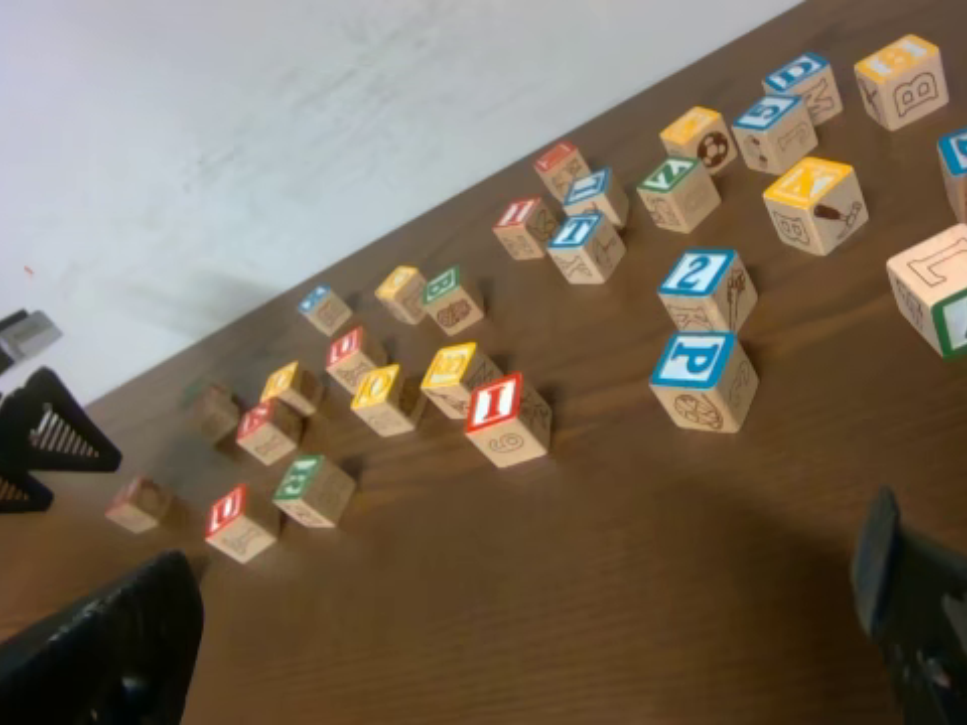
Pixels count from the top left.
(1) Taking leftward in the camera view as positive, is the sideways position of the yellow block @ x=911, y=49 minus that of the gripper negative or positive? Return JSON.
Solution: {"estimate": "negative"}
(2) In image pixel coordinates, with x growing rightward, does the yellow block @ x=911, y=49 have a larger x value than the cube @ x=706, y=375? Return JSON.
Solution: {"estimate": "yes"}
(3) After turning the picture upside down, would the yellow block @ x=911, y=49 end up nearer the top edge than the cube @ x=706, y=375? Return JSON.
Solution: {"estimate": "no"}
